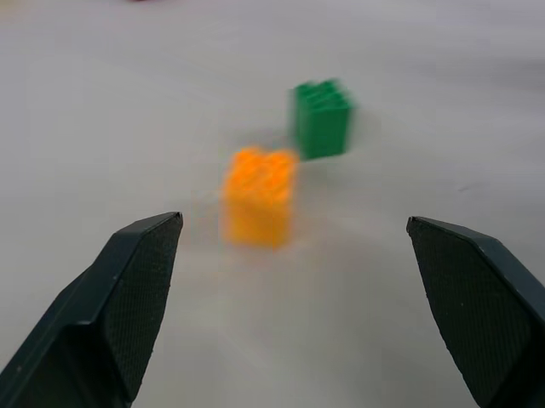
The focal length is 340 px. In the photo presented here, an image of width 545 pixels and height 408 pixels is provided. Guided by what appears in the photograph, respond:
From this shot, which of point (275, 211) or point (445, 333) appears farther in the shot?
point (275, 211)

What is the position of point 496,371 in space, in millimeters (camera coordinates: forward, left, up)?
(64, -43, -32)

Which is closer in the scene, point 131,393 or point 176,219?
point 131,393

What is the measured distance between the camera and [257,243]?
160 millimetres

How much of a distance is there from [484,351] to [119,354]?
0.072m

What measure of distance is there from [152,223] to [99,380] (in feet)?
0.119

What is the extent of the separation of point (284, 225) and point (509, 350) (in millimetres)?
104

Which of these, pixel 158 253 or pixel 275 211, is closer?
pixel 158 253

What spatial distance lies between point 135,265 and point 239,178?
0.315 ft

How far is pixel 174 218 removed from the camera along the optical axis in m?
0.096

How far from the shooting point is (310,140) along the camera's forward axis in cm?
20.6

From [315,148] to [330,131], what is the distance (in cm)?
1.4

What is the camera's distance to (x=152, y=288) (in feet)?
0.252

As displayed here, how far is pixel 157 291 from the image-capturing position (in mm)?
80

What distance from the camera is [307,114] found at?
0.199 m

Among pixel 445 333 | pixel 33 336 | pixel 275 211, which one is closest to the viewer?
pixel 33 336

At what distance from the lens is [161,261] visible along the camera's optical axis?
84 millimetres

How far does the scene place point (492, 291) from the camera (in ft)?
0.215

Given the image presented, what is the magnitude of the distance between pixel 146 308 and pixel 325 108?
160mm

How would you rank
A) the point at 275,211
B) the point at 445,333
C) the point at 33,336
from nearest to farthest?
1. the point at 33,336
2. the point at 445,333
3. the point at 275,211

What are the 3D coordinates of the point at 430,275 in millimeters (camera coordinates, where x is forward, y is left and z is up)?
(89, -42, -19)

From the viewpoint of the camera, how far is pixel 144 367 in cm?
7.3

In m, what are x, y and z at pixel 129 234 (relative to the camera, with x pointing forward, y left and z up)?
(0.075, 0.032, -0.006)
